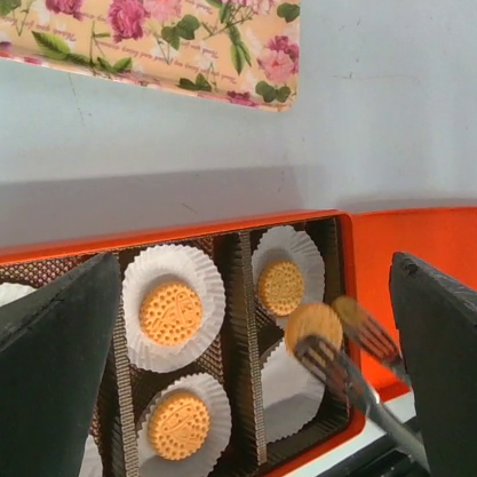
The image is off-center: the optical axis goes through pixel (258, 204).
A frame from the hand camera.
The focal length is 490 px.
Using the camera axes x right, y down, z forward, what are the x, y, z coordinates of the tan cookie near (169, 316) in inches? Answer: (-2.6, 3.3, 14.4)
What is the 3D position of the white paper liner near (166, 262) relative to the camera, given as x, y, z in inches with axes x right, y down, z forward? Answer: (-2.7, 1.7, 14.3)
